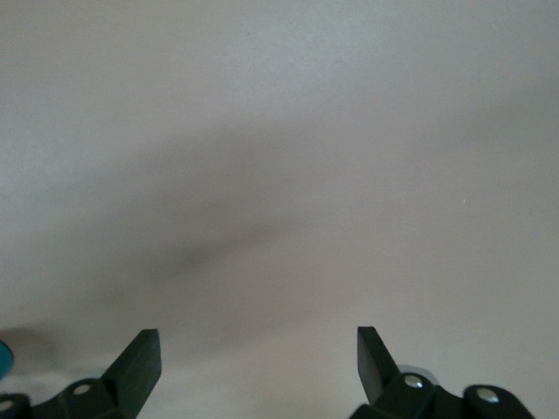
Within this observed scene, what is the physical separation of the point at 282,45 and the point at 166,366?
1.493 ft

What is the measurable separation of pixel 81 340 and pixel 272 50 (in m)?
0.454

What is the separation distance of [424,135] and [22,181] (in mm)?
475

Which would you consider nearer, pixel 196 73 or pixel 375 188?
pixel 196 73

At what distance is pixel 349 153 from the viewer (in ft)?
1.320

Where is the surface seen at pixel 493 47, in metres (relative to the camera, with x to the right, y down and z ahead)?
(0.236, -0.182, 0.373)

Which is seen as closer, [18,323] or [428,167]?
[428,167]

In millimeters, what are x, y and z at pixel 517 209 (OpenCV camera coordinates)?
(310, -1, 441)

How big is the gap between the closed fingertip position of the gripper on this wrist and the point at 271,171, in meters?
0.263

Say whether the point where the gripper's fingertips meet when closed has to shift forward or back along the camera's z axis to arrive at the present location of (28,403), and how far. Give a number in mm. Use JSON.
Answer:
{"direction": "back", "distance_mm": 62}

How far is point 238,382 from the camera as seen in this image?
19.93 inches

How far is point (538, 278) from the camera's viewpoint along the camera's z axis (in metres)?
0.478

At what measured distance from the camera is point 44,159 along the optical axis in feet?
1.256

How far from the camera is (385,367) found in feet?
0.376

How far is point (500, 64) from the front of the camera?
0.379 metres

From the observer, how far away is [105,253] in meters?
0.425

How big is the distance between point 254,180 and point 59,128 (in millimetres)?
224

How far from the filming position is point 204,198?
40.9 cm

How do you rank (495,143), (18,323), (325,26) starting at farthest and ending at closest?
1. (18,323)
2. (495,143)
3. (325,26)

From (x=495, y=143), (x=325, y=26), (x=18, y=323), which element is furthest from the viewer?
(x=18, y=323)

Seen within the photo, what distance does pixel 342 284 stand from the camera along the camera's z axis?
1.513ft

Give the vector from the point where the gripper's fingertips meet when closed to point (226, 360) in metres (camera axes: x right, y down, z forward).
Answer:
(-0.070, 0.160, 0.328)

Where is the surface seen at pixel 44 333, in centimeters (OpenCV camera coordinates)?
(-32.3, 16.7, 45.7)

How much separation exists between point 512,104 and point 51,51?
514 millimetres

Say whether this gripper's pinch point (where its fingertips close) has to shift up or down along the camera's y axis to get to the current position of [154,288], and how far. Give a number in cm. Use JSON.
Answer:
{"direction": "down", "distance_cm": 4.3}

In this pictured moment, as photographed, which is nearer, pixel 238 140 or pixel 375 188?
pixel 238 140

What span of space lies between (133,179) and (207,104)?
0.125m
